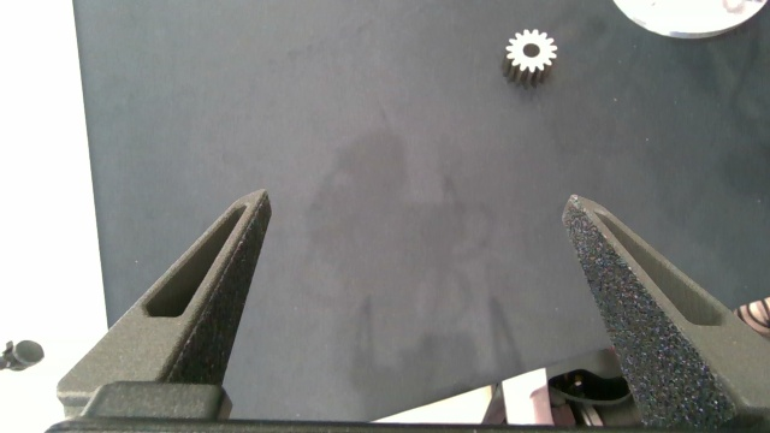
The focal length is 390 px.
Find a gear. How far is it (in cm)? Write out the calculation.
Pixel: (531, 55)
Opposite edges: (519, 83), (538, 33)
Apparent size = sqrt((538 - 519)^2 + (83 - 33)^2) = 53 px
True size ≈ 4.4 cm
Depth = focal length * true size / apparent size = 390 * 4.4 / 53 = 32.4 cm
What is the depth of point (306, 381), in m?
0.317
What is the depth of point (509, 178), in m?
0.338
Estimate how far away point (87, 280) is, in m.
0.355
